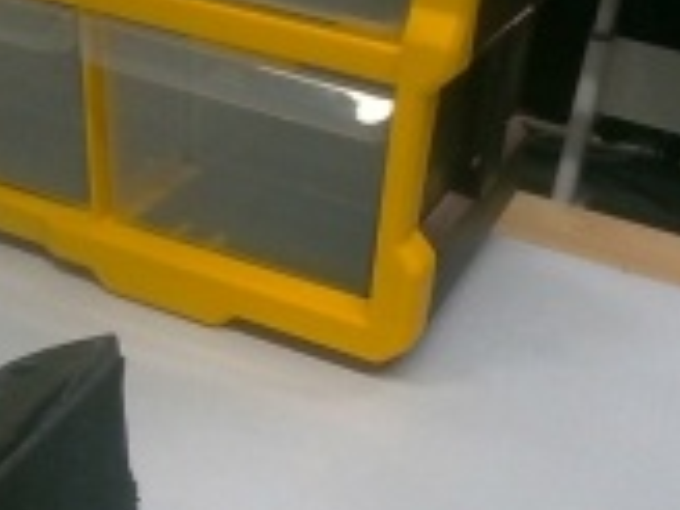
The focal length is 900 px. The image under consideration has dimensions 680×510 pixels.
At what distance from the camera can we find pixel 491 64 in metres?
0.335

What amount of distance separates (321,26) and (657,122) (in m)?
1.568

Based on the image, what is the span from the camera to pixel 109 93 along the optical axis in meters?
0.340

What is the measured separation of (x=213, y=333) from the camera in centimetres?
34.9

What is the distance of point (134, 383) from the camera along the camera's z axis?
31.9cm

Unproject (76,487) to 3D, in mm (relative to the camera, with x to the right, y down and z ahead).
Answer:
(-24, 22, 84)

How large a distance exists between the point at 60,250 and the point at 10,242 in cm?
3.8

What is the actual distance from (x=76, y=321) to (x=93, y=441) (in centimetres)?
27.2

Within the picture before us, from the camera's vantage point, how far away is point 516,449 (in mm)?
303

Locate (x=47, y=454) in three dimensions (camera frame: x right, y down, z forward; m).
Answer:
(-0.025, 0.017, 0.078)

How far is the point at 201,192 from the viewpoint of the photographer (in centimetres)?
34.2

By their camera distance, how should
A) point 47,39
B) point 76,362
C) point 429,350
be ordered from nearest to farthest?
point 76,362
point 47,39
point 429,350

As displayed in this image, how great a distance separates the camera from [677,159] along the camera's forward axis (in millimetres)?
2080

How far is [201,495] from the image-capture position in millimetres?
274

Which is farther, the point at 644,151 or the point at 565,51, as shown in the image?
the point at 644,151

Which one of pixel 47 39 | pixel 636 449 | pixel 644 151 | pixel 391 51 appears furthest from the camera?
pixel 644 151

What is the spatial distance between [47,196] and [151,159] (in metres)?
0.058

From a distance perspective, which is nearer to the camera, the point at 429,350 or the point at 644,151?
the point at 429,350

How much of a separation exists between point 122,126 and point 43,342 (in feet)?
0.277

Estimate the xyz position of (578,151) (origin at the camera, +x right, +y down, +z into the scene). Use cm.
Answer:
(47.6, -20.4, 178.8)

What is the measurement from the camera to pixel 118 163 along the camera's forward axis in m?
0.352

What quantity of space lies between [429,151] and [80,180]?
0.147 m

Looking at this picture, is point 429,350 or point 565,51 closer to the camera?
point 429,350
